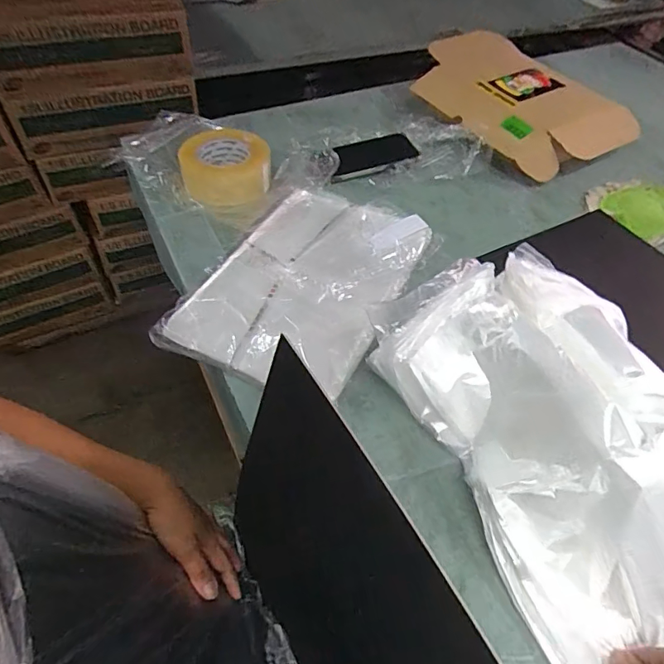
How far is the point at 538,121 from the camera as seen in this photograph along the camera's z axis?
2.568 feet

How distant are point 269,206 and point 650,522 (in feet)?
1.939

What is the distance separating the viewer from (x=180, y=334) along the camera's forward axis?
558 mm

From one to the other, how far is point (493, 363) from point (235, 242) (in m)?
0.396

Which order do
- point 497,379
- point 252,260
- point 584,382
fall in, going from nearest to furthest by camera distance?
point 584,382
point 497,379
point 252,260

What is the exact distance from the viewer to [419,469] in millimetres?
482

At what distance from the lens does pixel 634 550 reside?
1.233 feet

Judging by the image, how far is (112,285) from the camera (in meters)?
1.613

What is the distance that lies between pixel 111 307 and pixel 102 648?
154.1 cm

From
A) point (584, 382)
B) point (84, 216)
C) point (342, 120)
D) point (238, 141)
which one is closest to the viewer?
point (584, 382)

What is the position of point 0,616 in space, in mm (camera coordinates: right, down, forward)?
(-165, 141, 236)

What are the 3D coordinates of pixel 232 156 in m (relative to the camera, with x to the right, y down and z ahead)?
(-0.168, -0.295, 0.800)

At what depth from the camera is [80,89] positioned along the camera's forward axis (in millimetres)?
1168

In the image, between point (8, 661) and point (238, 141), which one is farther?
point (238, 141)

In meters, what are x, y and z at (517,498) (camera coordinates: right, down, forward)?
(0.164, 0.147, 0.420)

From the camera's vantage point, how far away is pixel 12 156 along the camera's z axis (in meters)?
1.242

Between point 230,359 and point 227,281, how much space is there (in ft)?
0.405

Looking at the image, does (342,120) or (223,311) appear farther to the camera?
(342,120)

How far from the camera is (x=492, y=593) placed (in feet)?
1.354

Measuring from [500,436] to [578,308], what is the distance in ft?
0.475

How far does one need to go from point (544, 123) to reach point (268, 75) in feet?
3.592

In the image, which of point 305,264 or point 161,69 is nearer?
point 305,264

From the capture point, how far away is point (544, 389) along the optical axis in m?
0.430
